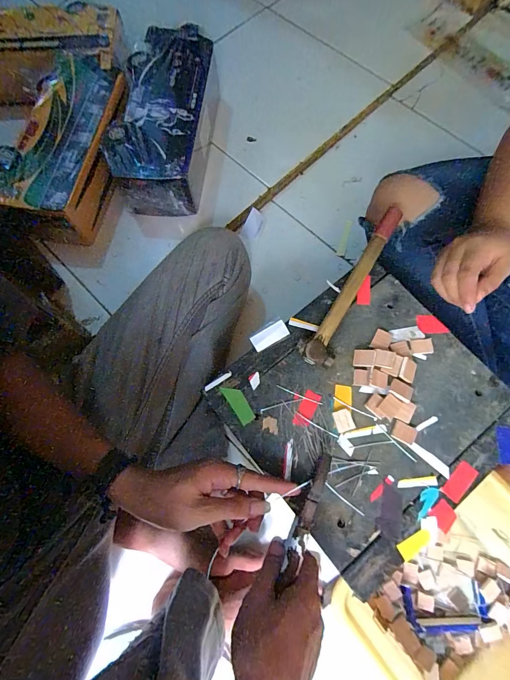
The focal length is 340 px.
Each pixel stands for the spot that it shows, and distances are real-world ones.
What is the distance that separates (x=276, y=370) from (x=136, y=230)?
0.438 meters

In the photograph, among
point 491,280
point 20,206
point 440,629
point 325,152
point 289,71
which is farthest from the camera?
point 289,71

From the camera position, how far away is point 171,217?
0.692m

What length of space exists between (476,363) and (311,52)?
859 mm

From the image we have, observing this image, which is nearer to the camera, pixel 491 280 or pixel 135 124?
pixel 491 280

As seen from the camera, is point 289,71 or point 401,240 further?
point 289,71

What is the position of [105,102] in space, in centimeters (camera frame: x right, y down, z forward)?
(-27.2, -43.2, 61.8)

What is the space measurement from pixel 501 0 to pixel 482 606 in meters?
1.265

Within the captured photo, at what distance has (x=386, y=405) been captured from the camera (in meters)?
0.380

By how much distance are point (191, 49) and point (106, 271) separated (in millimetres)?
453

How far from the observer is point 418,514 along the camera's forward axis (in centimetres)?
35.3

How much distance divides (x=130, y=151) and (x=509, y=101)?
2.698ft

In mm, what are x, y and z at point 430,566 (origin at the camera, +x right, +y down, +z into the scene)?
(261, 336, 504)

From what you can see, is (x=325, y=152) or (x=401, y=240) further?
(x=325, y=152)

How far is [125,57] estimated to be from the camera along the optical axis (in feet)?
2.229

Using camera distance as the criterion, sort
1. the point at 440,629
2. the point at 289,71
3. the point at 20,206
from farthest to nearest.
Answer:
the point at 289,71 → the point at 20,206 → the point at 440,629

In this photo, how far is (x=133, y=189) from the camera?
0.607 meters

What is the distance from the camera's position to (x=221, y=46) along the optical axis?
800 millimetres

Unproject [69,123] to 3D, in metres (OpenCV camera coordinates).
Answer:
(-0.335, -0.391, 0.613)

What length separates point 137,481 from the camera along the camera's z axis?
1.118 feet

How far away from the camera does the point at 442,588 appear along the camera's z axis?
1.628 feet

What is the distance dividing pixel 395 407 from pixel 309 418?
96 mm

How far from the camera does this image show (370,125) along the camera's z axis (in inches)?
29.86
